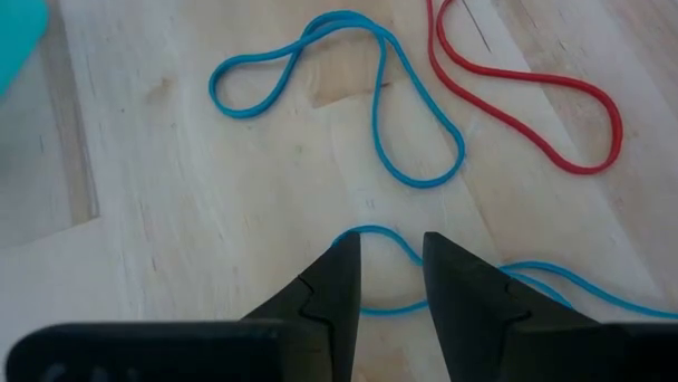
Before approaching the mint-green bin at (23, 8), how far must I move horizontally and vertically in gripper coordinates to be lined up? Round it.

left: 0.14m; up: 0.07m

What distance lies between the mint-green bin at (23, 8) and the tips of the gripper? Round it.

around 0.17m

